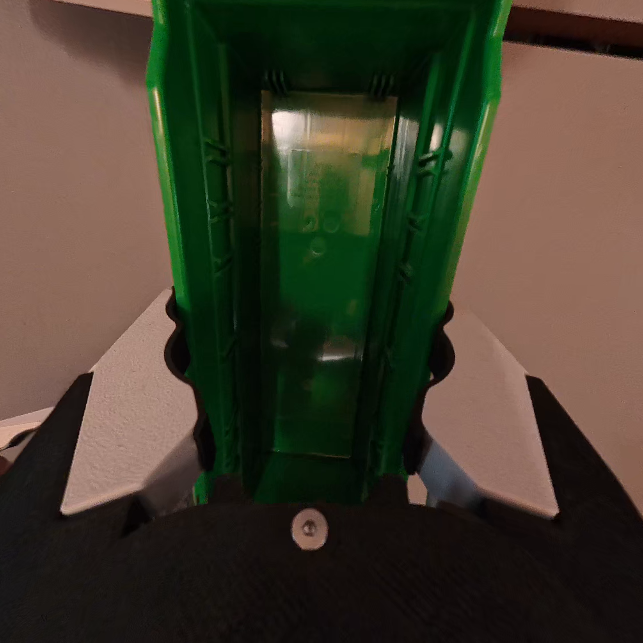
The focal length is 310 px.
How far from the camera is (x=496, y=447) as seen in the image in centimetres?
6.8

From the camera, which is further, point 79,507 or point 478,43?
point 478,43

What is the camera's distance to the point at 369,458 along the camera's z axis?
0.625ft

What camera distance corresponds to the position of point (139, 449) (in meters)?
0.065

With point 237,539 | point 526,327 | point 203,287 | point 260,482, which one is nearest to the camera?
point 237,539

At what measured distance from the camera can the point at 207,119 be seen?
117 mm

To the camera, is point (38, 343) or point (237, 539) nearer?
point (237, 539)

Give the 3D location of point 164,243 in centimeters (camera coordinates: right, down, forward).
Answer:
(-15.5, -7.8, 30.0)

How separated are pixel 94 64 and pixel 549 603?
38.5cm

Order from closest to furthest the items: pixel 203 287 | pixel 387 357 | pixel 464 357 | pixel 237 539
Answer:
1. pixel 237 539
2. pixel 464 357
3. pixel 203 287
4. pixel 387 357

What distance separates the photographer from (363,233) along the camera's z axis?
0.183 metres

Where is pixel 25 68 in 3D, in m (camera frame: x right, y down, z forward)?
(-0.247, -0.211, 0.244)

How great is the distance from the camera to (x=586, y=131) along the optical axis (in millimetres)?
258

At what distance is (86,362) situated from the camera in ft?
1.169

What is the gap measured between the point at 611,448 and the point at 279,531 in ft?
1.617

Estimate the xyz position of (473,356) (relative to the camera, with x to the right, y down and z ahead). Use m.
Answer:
(0.043, 0.010, 0.092)

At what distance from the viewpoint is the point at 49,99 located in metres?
0.252

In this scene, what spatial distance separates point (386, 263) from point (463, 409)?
0.106 metres

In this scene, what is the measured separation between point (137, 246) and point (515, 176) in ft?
1.161

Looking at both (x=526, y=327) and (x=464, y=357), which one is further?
(x=526, y=327)

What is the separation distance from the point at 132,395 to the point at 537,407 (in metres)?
0.097

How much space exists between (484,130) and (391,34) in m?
0.061

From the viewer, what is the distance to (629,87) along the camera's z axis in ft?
0.805
